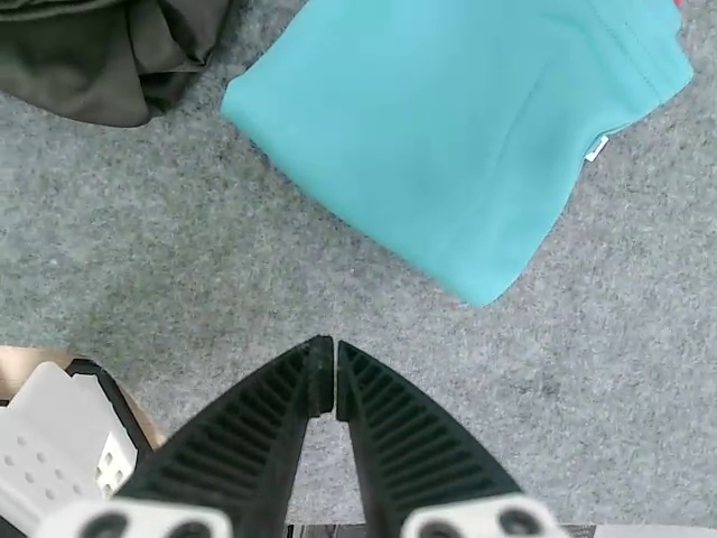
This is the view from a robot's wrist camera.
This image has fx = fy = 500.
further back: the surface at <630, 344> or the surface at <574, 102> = The surface at <630, 344>.
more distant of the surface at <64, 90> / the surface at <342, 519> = The surface at <342, 519>.
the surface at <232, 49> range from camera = 22.2 cm.
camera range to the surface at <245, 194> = 24.1 cm.
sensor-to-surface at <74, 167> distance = 21.9 cm.
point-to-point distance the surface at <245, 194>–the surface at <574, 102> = 15.4 cm.
